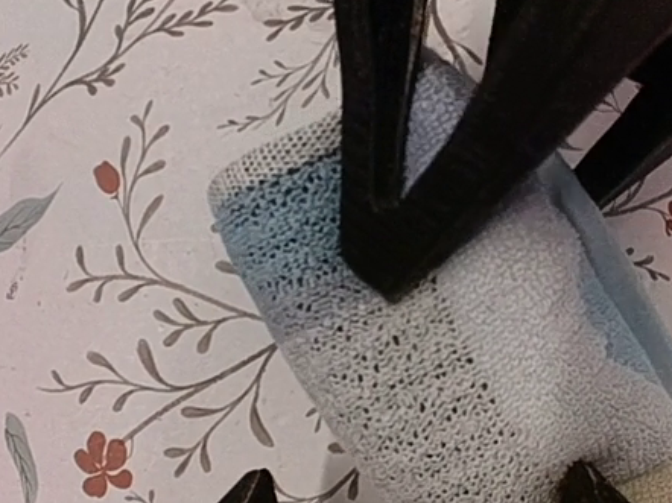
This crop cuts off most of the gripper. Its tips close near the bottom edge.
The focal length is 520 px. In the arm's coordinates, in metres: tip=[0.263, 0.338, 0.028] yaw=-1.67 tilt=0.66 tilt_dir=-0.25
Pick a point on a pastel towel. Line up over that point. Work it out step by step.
Pastel towel: pixel (508, 373)
Spot straight below the gripper: (418, 494)
Gap right in the image: about 0.015 m
Gap up in the image: about 0.025 m
Image right, in the arm's axes = (cos(yaw), sin(yaw)) = (cos(-1.67), sin(-1.67)) = (-0.099, -0.995)
Image up, in the arm's axes = (-sin(yaw), cos(yaw)) = (0.995, -0.099)
Move = gap right * image right + gap up * image up = 0.015 * (-0.099, -0.995) + 0.025 * (0.995, -0.099) = (0.023, -0.017) m
New position = tip + move = (0.263, 0.338) + (0.023, -0.017) = (0.286, 0.321) m
Distance to move = sqrt(0.023^2 + (-0.017)^2) = 0.029 m
Lined up before moving (within 0.02 m)? 0.029 >= 0.02, so no
